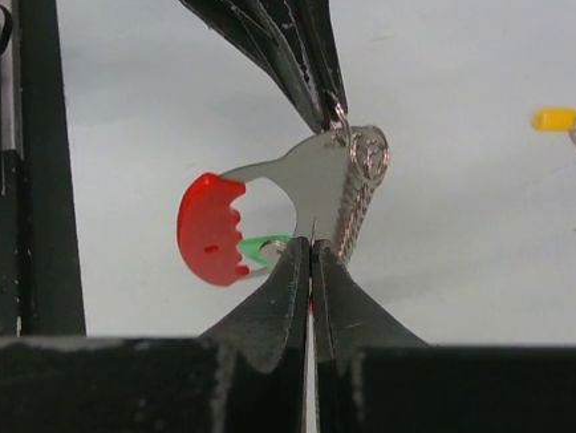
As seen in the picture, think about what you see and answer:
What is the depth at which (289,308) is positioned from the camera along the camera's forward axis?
9.4 cm

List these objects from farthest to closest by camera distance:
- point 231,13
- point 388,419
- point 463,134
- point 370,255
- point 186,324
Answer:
point 463,134, point 370,255, point 186,324, point 231,13, point 388,419

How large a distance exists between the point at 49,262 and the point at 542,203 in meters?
0.416

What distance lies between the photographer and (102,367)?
0.115 feet

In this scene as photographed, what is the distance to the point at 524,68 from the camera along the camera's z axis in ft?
1.748

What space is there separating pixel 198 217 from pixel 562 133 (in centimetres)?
42.8

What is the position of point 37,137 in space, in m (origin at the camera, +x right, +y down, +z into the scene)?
(-0.217, -0.069, 0.457)

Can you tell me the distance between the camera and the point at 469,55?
1.754 ft

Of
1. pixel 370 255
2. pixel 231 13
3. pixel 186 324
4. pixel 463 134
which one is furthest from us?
pixel 463 134

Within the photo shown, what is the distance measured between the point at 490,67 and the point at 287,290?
0.506 m

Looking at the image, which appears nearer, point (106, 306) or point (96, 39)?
point (106, 306)

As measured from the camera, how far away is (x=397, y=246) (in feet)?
1.395

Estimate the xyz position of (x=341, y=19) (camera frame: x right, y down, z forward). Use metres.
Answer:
(0.057, -0.210, 0.542)

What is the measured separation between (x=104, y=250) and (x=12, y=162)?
4.35 inches

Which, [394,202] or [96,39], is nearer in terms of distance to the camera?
[394,202]

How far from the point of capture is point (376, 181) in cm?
21.4

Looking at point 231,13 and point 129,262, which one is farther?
point 129,262

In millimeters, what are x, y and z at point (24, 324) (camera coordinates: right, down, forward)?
(-185, 76, 376)

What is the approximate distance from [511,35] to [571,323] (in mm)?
325

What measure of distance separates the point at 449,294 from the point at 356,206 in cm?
23.2

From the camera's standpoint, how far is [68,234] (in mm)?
414

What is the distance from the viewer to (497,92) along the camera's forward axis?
51.4 centimetres

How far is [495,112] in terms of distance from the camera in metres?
0.502
